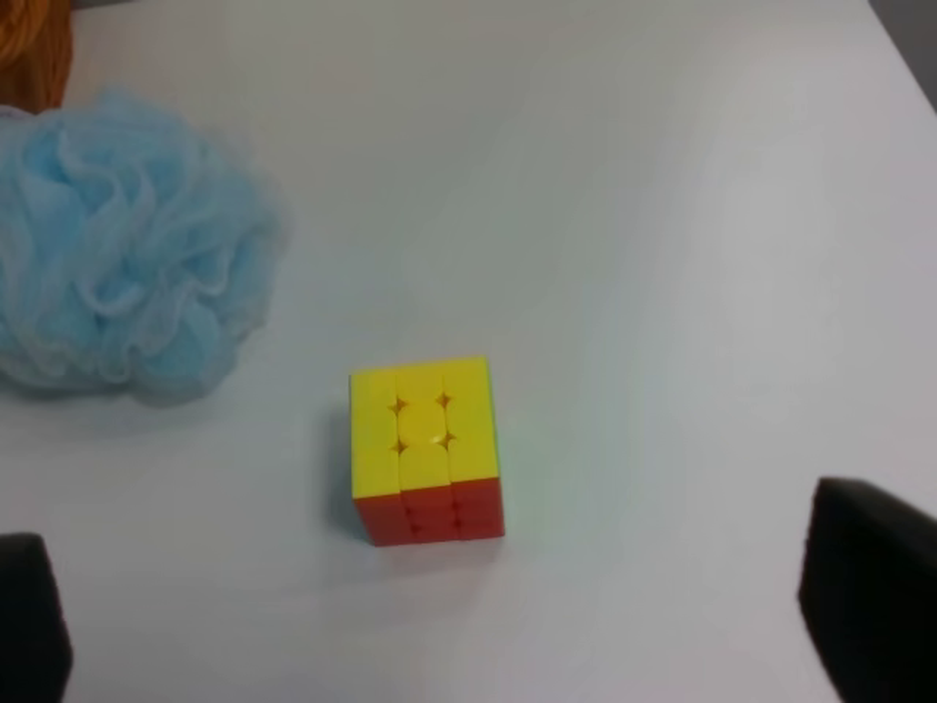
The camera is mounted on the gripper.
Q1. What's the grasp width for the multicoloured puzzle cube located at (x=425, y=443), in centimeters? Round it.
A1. 4cm

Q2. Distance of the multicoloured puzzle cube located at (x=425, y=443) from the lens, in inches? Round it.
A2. 10in

